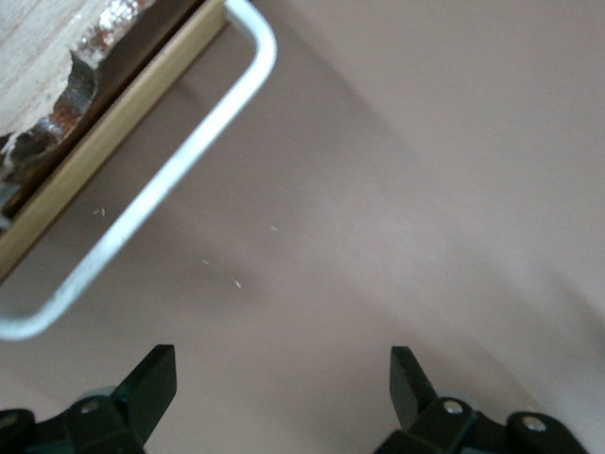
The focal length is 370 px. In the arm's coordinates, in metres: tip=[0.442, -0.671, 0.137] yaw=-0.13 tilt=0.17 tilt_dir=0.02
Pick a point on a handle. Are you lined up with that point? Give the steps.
Handle: pixel (242, 14)
Spot straight below the gripper: (264, 293)
Offset right in the picture ~ -0.014 m
Offset up in the picture ~ 0.214 m
Picture right, in the arm's axes = (cos(yaw), sin(yaw)) = (cos(-0.13), sin(-0.13)) = (0.992, -0.130)
Picture up, in the arm's axes = (-sin(yaw), cos(yaw)) = (0.130, 0.992)
Move = offset right * picture right + offset up * picture up = -0.014 * (0.992, -0.130) + 0.214 * (0.130, 0.992) = (0.014, 0.214) m
New position = tip + move = (0.442, -0.671) + (0.014, 0.214) = (0.456, -0.457) m
Length of the move = sqrt(0.014**2 + 0.214**2) = 0.214 m
Lined up (within 0.02 m)? 0.214 >= 0.02, so no
